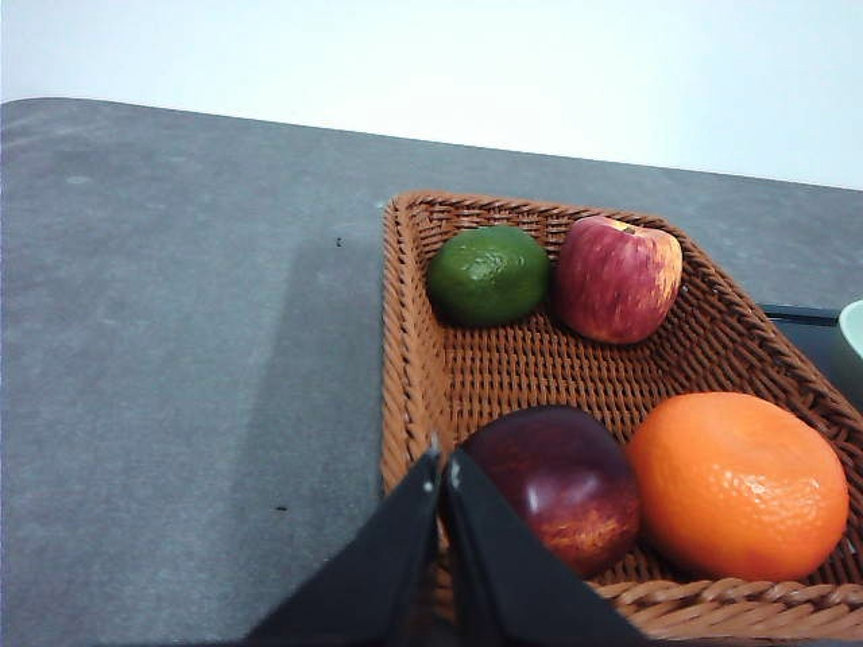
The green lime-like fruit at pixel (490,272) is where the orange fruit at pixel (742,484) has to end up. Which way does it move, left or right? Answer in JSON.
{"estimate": "left"}
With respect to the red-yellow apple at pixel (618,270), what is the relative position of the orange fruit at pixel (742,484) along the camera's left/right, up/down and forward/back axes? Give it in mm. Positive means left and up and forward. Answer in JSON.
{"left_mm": -7, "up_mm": -83, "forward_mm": -124}
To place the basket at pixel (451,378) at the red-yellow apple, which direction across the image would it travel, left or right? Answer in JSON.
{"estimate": "right"}
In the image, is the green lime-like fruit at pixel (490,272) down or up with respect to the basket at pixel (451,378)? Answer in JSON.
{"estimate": "up"}
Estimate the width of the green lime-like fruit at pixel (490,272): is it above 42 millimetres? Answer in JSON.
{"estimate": true}
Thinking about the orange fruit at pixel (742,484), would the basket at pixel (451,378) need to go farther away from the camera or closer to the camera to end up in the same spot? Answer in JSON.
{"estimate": "closer"}
